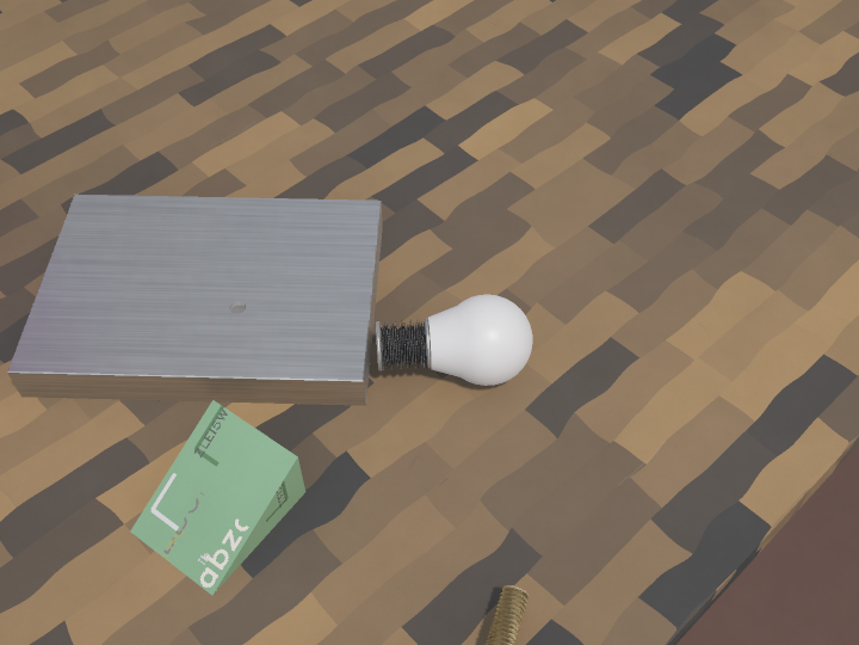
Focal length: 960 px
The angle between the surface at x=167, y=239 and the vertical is 90 deg.
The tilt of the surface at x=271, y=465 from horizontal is 27 deg.
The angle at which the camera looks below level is 52 deg.
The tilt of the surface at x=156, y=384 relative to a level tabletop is 90 deg.
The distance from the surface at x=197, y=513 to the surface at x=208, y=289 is 124 millimeters.
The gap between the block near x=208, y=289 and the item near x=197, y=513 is 20 millimeters.
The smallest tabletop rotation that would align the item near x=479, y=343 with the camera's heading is 87 deg.
